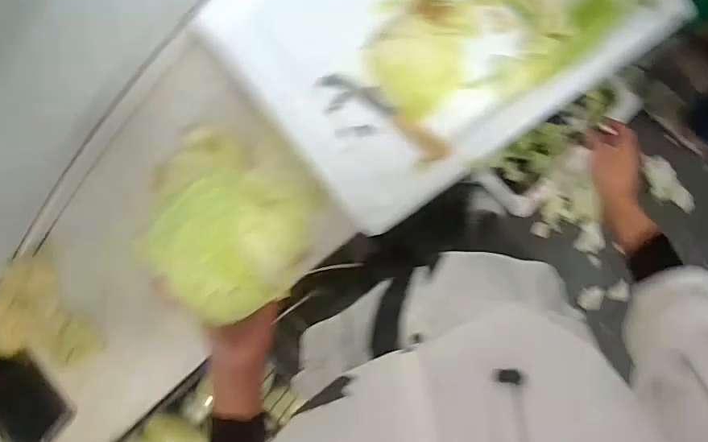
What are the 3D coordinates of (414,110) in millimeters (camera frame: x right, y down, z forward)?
(81, -154, 670)

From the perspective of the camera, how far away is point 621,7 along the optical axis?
1.924 feet

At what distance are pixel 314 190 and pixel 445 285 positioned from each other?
0.866ft

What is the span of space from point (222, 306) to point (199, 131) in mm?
457

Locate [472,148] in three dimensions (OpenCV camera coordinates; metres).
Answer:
(0.159, -0.101, 0.658)

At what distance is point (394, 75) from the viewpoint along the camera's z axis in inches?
26.36

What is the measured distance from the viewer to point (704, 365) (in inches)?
12.70

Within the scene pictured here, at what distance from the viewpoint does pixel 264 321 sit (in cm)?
45.1

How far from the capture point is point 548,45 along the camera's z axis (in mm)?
620

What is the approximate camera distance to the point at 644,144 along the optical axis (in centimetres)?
139.8

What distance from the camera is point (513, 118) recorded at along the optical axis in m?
0.642

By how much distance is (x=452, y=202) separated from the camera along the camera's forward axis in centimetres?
211.8

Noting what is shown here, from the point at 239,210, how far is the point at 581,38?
1.743ft

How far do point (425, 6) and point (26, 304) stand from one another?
95.9 cm

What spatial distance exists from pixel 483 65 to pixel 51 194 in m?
0.778

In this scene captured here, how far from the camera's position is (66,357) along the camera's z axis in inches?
35.76

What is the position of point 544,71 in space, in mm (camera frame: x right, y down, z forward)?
(258, -215, 627)
